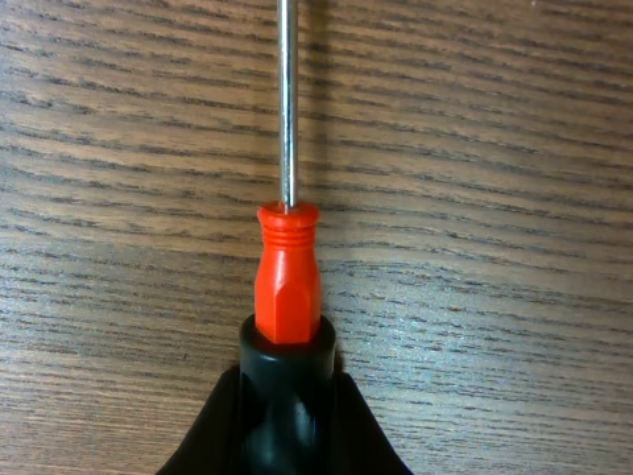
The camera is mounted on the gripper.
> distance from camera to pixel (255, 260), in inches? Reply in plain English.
In camera coordinates, pixel (255, 260) has a depth of 3.3 inches.
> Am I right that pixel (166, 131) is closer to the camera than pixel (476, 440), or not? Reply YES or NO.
YES
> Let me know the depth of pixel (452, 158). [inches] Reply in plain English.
Pixel (452, 158) is at a depth of 3.1 inches.
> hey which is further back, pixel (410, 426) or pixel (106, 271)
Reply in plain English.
Of the pair pixel (410, 426) and pixel (106, 271), the one farther out is pixel (410, 426).
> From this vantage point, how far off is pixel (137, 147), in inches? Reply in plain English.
The image puts pixel (137, 147) at a depth of 2.8 inches.
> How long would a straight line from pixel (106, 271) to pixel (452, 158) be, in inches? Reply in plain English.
distance from pixel (106, 271) to pixel (452, 158) is roughly 2.7 inches
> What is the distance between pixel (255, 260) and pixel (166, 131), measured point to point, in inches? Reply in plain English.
The segment joining pixel (255, 260) and pixel (166, 131) has a length of 1.1 inches.
